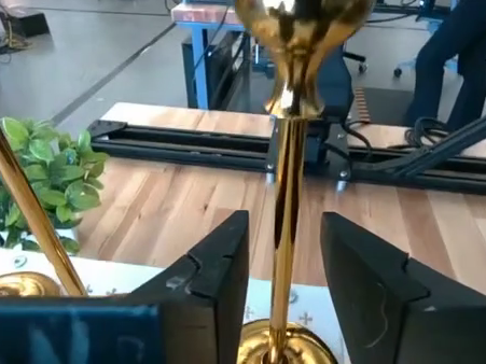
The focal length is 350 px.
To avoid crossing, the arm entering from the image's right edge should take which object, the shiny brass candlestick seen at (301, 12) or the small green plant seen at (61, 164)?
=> The shiny brass candlestick.
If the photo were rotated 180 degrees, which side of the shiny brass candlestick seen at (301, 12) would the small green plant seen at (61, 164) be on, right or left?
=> Right.
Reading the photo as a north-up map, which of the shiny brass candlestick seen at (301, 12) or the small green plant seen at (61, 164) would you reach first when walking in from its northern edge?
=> The shiny brass candlestick.
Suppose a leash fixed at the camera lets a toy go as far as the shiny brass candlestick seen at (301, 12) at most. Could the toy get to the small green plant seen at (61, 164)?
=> No.
